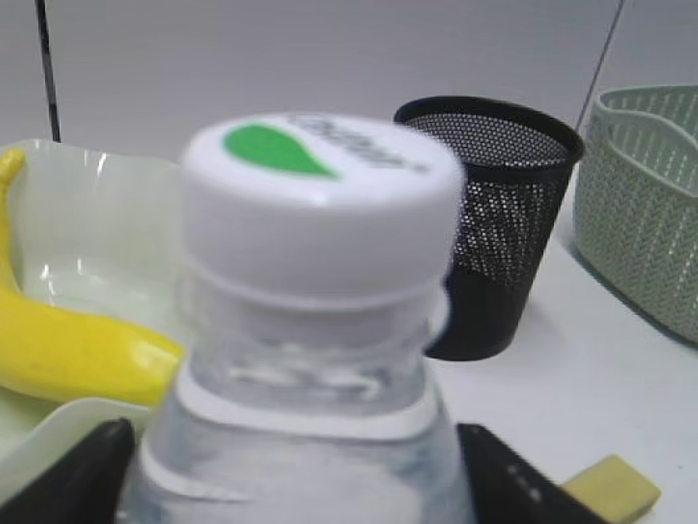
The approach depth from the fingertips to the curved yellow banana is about 10.4 cm.
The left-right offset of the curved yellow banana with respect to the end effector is 8.6 cm left.
